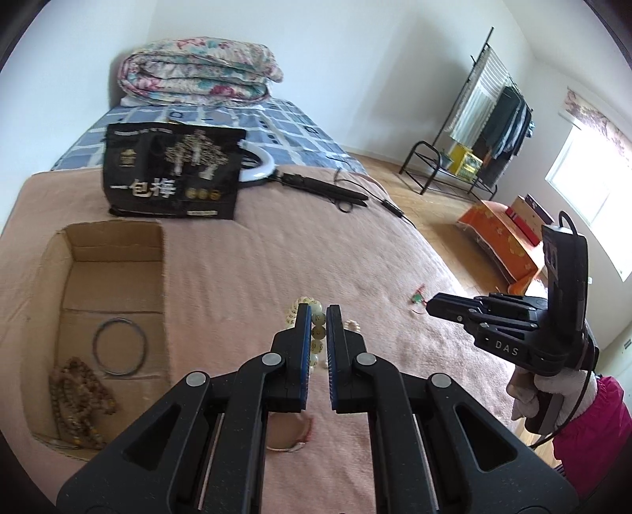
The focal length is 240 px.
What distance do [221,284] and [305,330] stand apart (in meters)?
0.235

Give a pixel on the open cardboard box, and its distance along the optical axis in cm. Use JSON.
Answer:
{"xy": [118, 253], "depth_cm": 24.4}

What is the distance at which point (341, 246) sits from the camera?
1.454ft

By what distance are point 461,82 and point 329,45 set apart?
57.17 inches

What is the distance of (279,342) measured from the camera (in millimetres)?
93

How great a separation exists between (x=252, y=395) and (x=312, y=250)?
34.8cm

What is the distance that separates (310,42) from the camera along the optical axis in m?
1.155

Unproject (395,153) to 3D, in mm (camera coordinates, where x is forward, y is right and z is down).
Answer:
(2123, 750, -918)

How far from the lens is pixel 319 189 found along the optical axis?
54.0cm

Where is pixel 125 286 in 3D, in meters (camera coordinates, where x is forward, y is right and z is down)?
(0.232, -0.240, 0.047)

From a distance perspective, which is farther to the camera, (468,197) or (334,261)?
(468,197)

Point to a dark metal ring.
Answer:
[118, 346]

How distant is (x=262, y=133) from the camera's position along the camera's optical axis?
0.776 m

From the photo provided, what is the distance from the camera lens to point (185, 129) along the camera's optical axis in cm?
28.4

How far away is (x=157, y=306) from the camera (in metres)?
0.237

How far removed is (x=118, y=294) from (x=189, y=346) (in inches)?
4.56

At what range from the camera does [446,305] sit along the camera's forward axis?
204 mm

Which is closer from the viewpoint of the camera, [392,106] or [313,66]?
[313,66]

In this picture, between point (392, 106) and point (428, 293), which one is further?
point (392, 106)

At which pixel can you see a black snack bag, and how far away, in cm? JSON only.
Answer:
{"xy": [170, 174], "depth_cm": 31.1}

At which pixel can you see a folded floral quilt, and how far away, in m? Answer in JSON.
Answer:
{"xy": [201, 70], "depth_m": 0.734}
